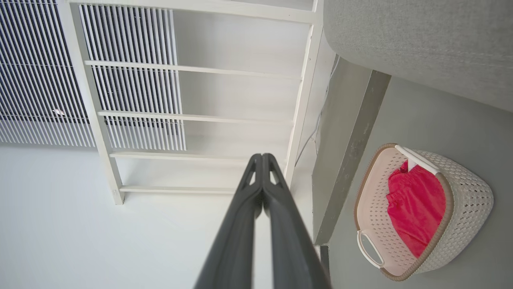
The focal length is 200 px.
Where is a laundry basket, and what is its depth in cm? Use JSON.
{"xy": [469, 197], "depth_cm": 32.5}
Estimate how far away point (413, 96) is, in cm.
55.1
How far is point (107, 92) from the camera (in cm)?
77.8
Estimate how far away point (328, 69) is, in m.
0.96
